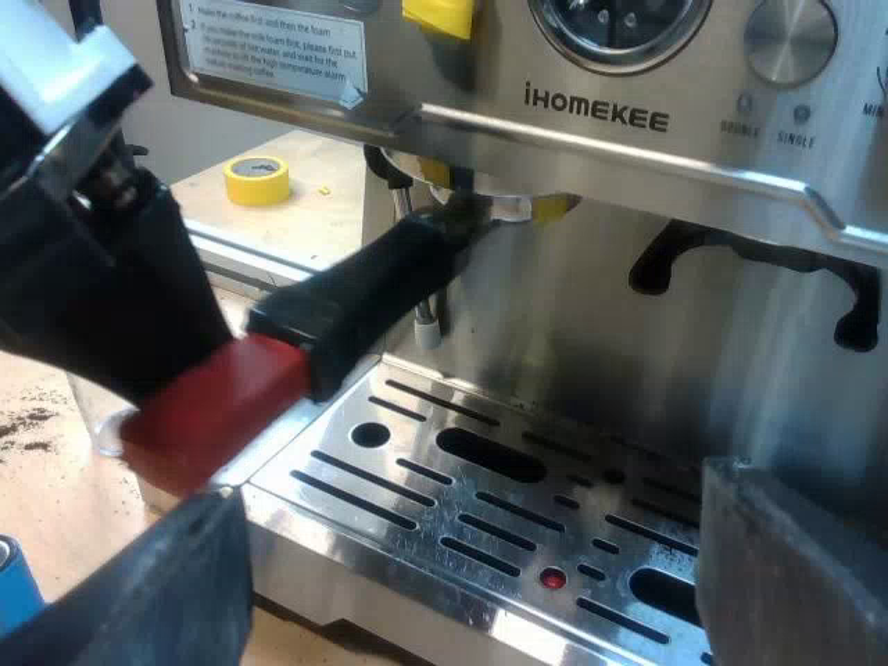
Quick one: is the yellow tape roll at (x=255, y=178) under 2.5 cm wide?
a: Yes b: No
b
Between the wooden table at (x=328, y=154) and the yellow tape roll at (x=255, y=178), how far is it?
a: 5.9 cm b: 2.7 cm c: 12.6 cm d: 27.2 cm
c
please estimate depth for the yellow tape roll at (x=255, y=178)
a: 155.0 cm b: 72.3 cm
b
